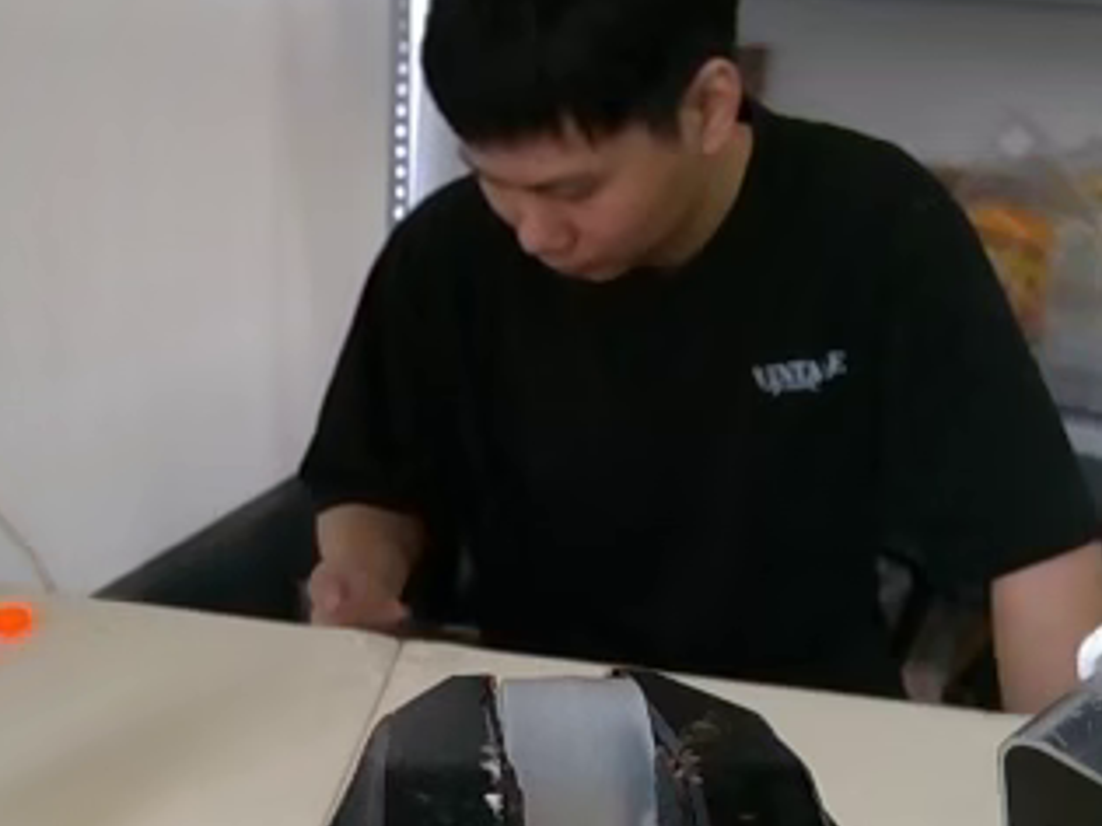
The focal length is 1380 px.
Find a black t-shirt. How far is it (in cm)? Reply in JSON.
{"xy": [669, 460], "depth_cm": 96.2}
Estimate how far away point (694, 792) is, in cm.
7.8
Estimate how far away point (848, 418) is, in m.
0.939
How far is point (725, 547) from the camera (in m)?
0.990
